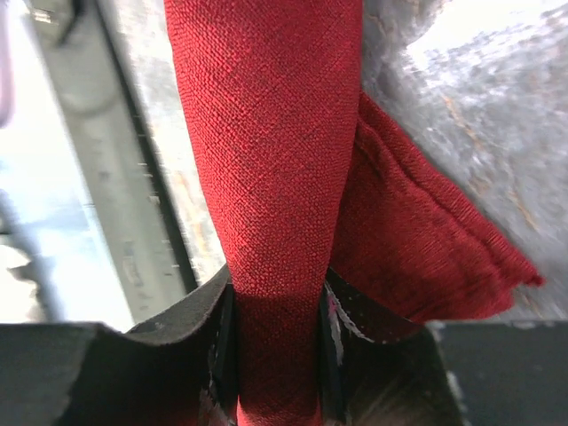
- Please estimate the fingertips' distance from the red cloth seen at (277, 110). Give it in meters. Digits only.
= 0.076
